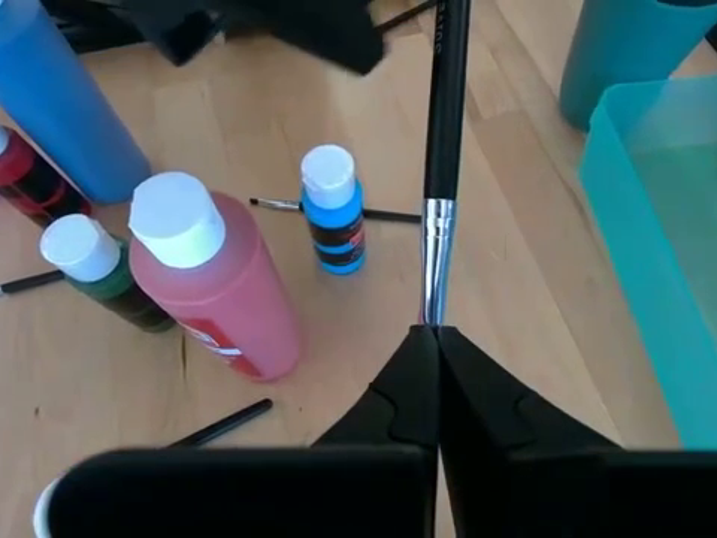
Looking at this photo, is the point at <156, 272> or the thin dark paintbrush located at <438, 135> farther from where the picture was taken?
Answer: the point at <156, 272>
Looking at this photo, is the point at <541, 133> or the point at <17, 65> farther from where the picture was taken?
Answer: the point at <541, 133>
Looking at this photo, is the point at <495, 59> or the point at <191, 32> farther from where the picture was taken?
Answer: the point at <495, 59>
Looking at this photo, is the point at <439, 292> or the point at <668, 90> farther from where the picture was taken?
Answer: the point at <668, 90>
How much is the distance from the thin dark paintbrush located at <438, 135> to the point at <541, 133>? Round it.
Answer: 31 cm
Please give distance of the point at <495, 59> from the point at <439, 292>. Round it.
Answer: 37 cm
